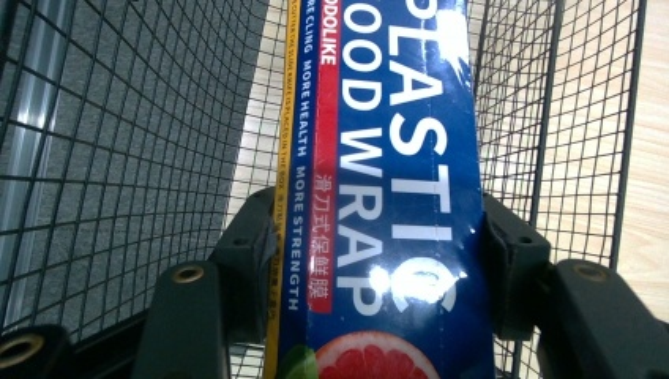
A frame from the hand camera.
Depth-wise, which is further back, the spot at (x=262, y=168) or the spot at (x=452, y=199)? The spot at (x=262, y=168)
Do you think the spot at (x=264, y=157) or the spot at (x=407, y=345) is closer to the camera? The spot at (x=407, y=345)
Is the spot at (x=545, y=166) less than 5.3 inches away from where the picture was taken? No
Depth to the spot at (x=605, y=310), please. About 2.3 inches
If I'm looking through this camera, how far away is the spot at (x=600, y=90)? About 12.9 inches
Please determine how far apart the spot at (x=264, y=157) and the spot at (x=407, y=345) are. About 9.9 inches
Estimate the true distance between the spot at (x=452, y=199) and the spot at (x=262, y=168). About 9.4 inches
